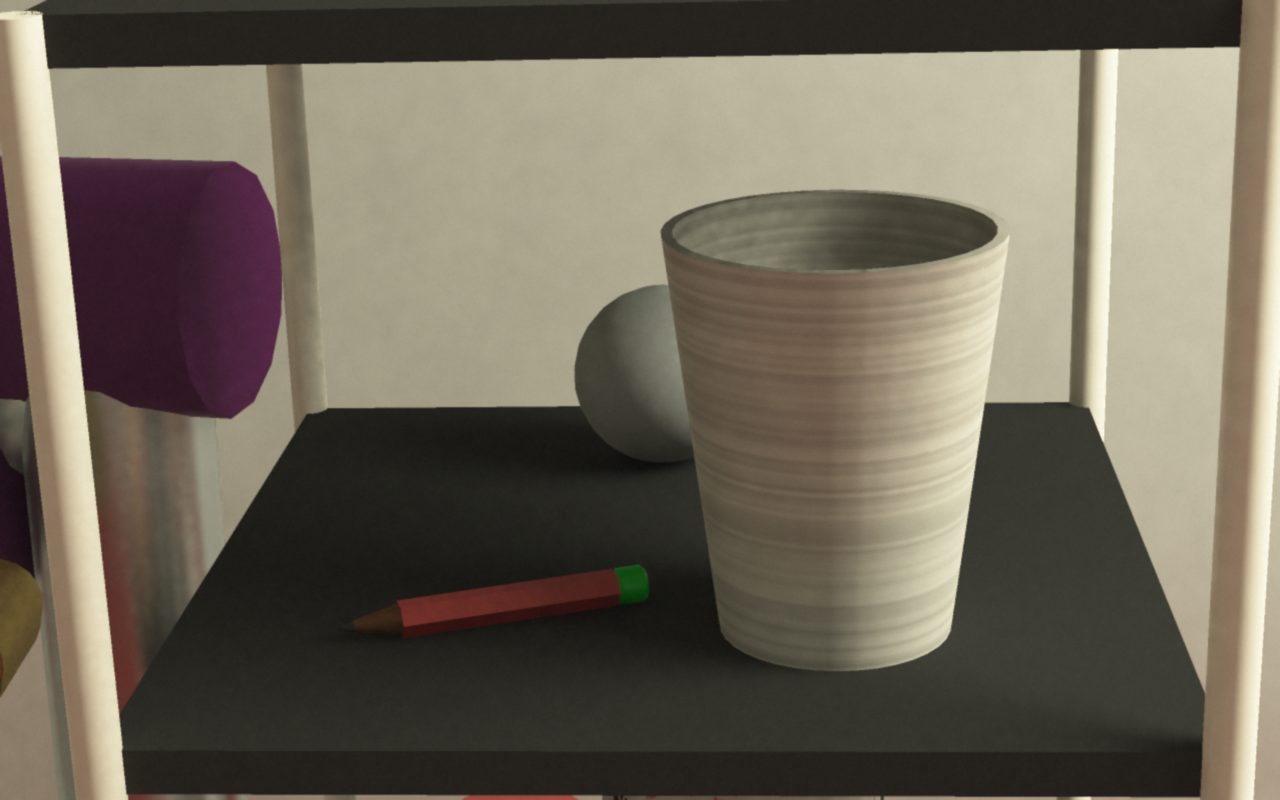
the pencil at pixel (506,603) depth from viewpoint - 61.3 cm.
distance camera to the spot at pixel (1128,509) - 68.6 cm.
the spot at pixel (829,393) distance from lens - 55.0 cm.
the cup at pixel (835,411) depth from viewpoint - 55.2 cm.
